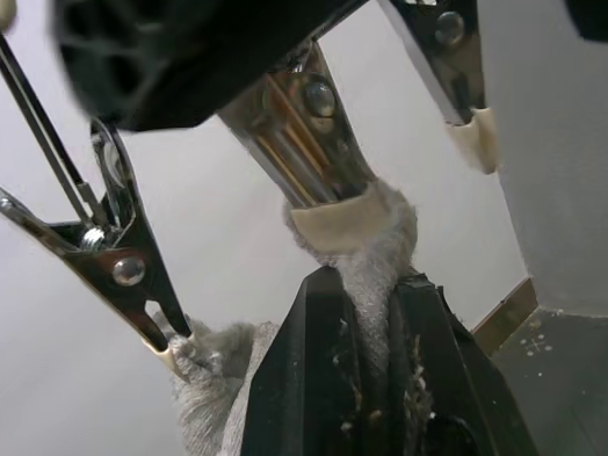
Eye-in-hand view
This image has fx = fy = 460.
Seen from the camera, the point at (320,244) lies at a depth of ninety-four millimetres.
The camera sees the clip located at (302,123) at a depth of eighty-seven millimetres.
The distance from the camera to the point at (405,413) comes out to sixty-four millimetres.
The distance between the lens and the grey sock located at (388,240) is ninety millimetres.
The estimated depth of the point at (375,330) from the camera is seventy-six millimetres.
